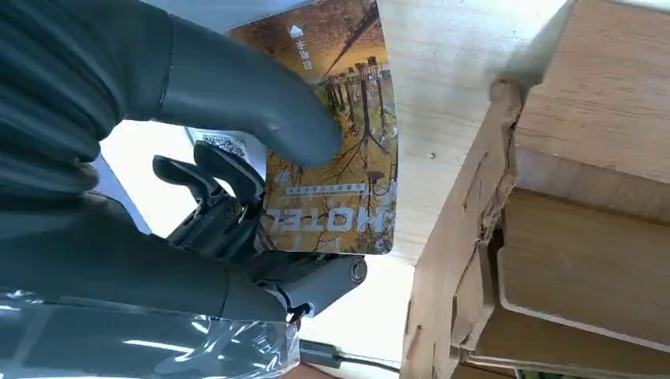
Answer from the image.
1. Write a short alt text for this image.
A dark robotic hand holds a hotel card with a picture of trees beside some brown wooden or cardboard pieces.
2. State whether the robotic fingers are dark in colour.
Yes, they are dark.
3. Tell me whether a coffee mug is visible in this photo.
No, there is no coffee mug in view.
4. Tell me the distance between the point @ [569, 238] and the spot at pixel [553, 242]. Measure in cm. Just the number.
0.8
